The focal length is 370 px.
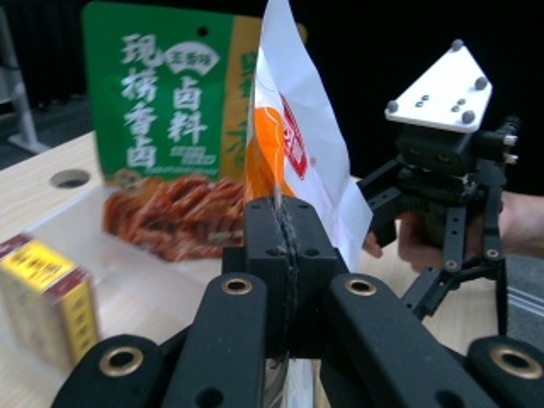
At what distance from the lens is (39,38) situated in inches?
72.27

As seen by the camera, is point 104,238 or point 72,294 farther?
point 104,238

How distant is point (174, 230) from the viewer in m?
0.331

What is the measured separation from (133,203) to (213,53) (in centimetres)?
13.9

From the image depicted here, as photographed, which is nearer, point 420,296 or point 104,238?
point 420,296

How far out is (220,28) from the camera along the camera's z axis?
0.857 ft

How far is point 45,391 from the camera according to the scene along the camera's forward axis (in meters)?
0.230

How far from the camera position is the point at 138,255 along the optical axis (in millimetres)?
292

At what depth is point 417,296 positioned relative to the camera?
0.202 m

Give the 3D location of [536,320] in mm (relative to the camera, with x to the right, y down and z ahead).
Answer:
(830, 368, 1227)

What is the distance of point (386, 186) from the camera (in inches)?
11.07

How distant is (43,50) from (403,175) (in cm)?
223.8

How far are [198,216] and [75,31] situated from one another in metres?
2.215

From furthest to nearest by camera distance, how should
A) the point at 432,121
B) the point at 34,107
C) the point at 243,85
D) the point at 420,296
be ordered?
the point at 34,107 → the point at 243,85 → the point at 432,121 → the point at 420,296

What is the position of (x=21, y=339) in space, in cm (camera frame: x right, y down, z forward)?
(-15.9, 8.6, 22.0)

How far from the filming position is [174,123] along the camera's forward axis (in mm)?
283

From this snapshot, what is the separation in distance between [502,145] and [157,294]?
0.906 feet
